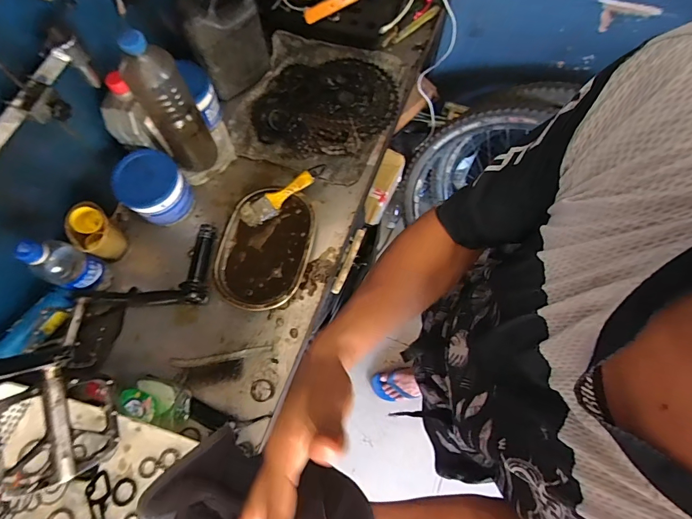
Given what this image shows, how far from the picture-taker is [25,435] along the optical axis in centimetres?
56.9

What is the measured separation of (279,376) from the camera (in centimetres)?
62.4

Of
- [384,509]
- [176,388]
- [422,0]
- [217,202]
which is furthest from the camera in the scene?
[422,0]

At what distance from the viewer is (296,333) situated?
64.0cm

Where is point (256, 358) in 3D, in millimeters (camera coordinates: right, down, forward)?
(-144, 159, 626)

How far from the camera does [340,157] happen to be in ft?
2.384

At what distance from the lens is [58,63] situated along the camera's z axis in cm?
51.3

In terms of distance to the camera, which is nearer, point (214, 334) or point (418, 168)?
point (214, 334)

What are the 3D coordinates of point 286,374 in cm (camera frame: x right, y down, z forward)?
(-9.6, 18.4, 62.6)

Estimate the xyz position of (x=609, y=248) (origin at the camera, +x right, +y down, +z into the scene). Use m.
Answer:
(0.152, -0.007, 0.226)

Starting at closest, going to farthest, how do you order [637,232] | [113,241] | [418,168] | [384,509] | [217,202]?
[637,232] → [384,509] → [113,241] → [217,202] → [418,168]

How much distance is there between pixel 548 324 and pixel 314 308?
0.434 metres

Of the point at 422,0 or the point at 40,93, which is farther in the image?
the point at 422,0

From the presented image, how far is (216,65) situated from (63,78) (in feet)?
0.808

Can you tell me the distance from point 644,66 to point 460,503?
40.2cm

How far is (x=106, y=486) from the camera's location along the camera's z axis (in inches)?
21.71

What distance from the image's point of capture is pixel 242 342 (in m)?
0.644

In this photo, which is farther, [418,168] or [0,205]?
[418,168]

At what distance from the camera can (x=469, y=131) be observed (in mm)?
1150

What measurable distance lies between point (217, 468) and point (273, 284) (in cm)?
34.5

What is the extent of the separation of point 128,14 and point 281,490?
69.4 cm

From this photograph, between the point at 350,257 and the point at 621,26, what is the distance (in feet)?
2.790

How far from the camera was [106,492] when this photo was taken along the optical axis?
54.7cm
